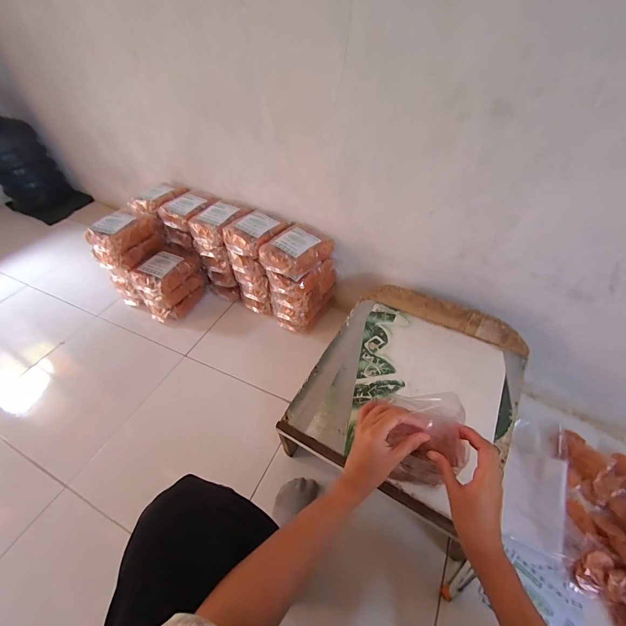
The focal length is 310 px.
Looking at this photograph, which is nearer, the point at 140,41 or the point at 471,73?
the point at 471,73

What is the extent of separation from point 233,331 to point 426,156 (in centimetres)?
73.5

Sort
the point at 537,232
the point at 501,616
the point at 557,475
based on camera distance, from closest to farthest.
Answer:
1. the point at 501,616
2. the point at 537,232
3. the point at 557,475

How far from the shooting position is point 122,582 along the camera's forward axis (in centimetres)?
29.7

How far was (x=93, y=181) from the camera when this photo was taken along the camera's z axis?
1.607m

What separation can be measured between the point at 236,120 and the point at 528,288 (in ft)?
2.672

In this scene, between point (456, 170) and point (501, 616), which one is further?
point (456, 170)

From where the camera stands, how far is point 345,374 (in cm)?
69.3

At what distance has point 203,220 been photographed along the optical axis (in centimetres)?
93.9

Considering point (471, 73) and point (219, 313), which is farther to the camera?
point (219, 313)

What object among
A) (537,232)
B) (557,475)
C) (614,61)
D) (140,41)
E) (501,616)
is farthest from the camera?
(140,41)

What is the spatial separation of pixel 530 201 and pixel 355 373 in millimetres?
459

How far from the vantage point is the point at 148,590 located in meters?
0.309

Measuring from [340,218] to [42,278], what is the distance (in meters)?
1.349

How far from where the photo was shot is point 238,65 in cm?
73.7

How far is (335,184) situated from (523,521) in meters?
0.817

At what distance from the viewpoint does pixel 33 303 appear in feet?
4.415

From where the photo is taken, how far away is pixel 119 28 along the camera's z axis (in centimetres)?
88.7

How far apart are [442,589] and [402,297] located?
1.875 feet

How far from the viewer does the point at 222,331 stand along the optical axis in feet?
3.382

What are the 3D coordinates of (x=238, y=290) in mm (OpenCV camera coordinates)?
(-255, -78, 1075)

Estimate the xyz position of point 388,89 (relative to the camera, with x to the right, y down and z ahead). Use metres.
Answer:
(0.139, -0.409, 0.576)

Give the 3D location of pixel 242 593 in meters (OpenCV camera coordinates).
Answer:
(-0.062, 0.246, 0.277)
